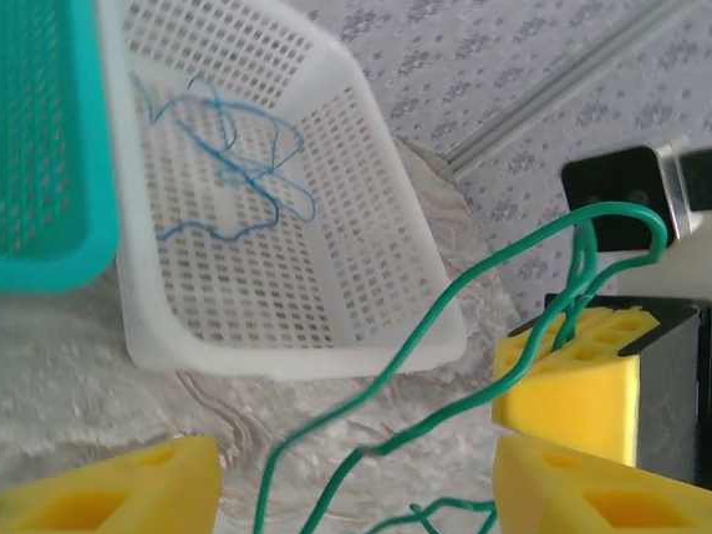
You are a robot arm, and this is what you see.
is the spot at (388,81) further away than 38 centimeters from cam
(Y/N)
Y.
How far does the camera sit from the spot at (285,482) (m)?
0.329 meters.
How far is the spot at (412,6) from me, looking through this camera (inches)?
23.5 inches.
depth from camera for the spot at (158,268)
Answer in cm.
21.7 centimeters.
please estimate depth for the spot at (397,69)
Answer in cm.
68.2 centimeters.
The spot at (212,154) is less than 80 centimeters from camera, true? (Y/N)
Y.
